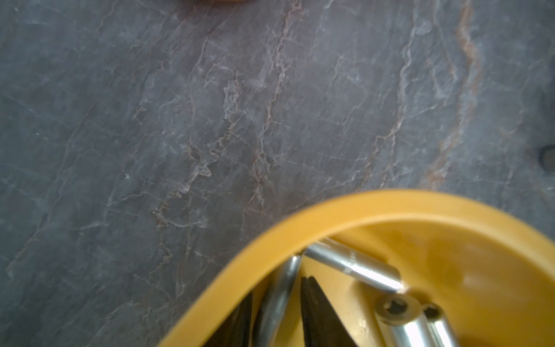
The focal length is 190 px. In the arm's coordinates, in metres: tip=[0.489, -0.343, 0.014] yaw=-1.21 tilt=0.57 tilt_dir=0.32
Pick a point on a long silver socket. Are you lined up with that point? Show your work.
Long silver socket: at (280, 285)
Spot straight below the gripper: (275, 285)
Gap right in the picture ≈ 0.002 m
Gap up in the picture ≈ 0.002 m
Picture right, in the arm's axes = (cos(yaw), sin(yaw)) = (cos(-1.21), sin(-1.21)) = (0.353, -0.936)
Picture up, in the arm's axes = (-sin(yaw), cos(yaw)) = (0.936, 0.353)
Move = gap right * picture right + gap up * picture up = 0.002 * (0.353, -0.936) + 0.002 * (0.936, 0.353) = (0.003, -0.001) m
Goal = tip + move = (0.489, -0.343) + (0.003, -0.001) = (0.492, -0.344) m
Length of the move = sqrt(0.003^2 + (-0.001)^2) = 0.003 m
Lined up (within 0.02 m)? 0.003 < 0.02, so yes
